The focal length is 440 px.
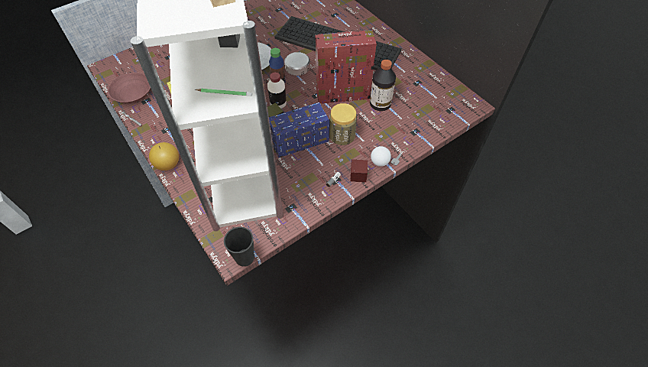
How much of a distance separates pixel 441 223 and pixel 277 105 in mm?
1052

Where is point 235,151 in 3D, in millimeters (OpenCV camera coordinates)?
(-207, -74, 1037)

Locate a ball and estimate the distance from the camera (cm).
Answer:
[380, 156], 122.8 cm

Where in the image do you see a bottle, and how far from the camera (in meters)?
[277, 63], 1.376 meters

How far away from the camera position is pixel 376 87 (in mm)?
1322

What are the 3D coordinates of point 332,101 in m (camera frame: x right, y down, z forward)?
(0.026, -0.261, 1.406)

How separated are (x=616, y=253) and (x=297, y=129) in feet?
5.922

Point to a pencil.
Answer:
[225, 92]

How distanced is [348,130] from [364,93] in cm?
20.2

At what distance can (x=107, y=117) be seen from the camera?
2625 mm

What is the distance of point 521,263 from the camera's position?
2.103 metres

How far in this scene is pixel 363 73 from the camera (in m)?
1.328

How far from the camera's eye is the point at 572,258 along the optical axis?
2116 mm

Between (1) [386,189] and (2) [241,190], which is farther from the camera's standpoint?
(1) [386,189]

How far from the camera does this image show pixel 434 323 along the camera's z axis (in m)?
1.943

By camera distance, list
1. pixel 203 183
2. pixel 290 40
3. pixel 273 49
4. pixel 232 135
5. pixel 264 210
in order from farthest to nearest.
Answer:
pixel 290 40 → pixel 273 49 → pixel 264 210 → pixel 232 135 → pixel 203 183

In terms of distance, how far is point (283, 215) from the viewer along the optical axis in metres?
1.175

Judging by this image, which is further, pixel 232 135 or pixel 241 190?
pixel 241 190

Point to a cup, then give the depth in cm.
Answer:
(240, 243), 109.7 cm

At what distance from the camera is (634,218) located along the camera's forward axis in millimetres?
2241

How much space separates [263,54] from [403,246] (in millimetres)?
1144
